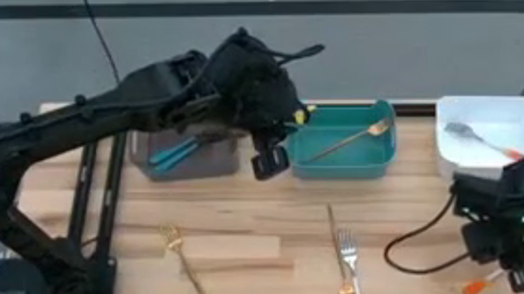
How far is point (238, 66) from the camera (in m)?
0.733
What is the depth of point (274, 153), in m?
0.831
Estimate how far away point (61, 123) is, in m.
0.676
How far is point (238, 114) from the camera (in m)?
0.802
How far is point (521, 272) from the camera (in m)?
0.920
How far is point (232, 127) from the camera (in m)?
0.815
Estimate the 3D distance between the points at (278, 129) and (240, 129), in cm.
6.0
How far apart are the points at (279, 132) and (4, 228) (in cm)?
37.7
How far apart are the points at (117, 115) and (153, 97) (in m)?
0.046
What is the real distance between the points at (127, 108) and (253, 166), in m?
0.208
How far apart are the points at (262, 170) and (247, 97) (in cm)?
10.3
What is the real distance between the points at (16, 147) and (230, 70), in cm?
25.6
